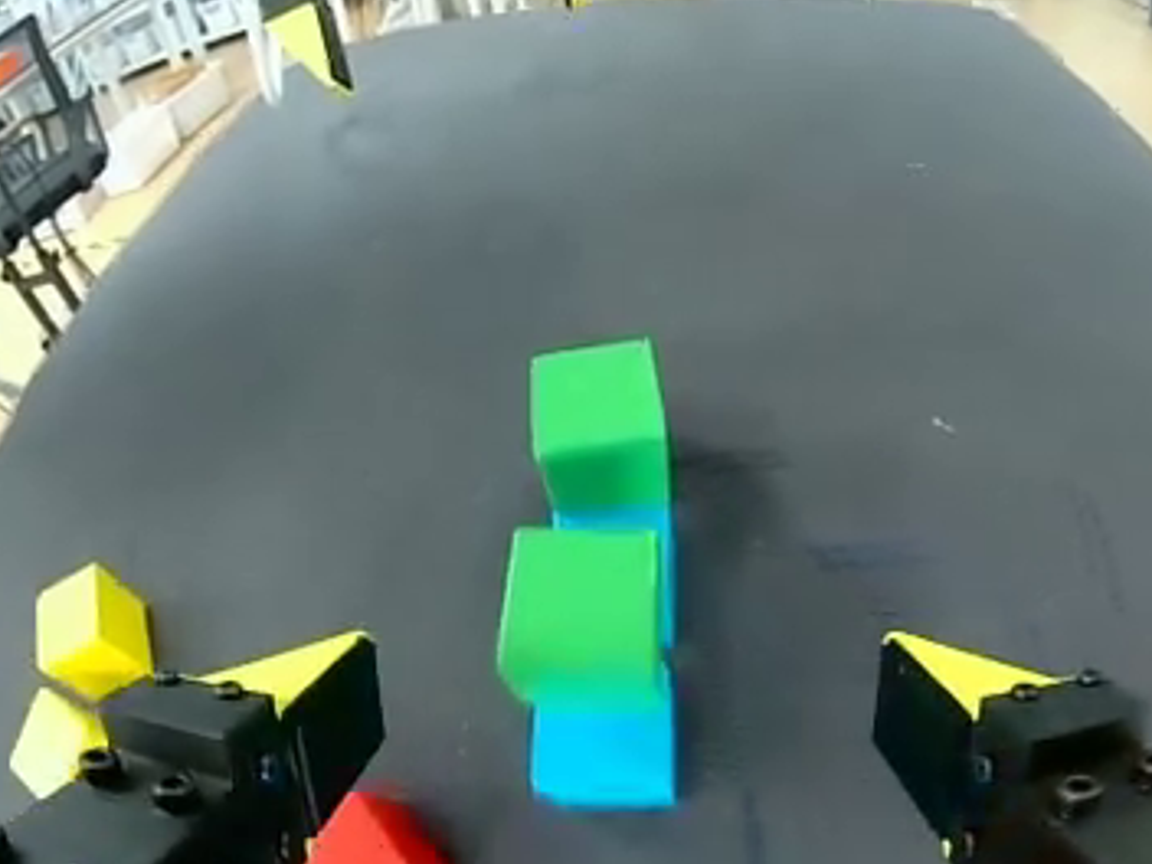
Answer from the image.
Query: Is the green cube at (600, 423) to the left or right of the yellow cube at (90, 620) in the image?
Result: right
Query: Which way does the blue cube at (590, 754) have to go in the picture to reach the green cube at (600, 423)? Up or down?
Result: up
Query: With the blue cube at (590, 754) as the reference, is the yellow cube at (90, 620) to its left or right in the image?
Result: left
Query: Is the green cube at (600, 423) too wide for the fingers, given they open to 52 millimeters?
Result: no
Query: Moving the green cube at (600, 423) toward the yellow cube at (90, 620): up or down, as seen in the picture?
Result: down
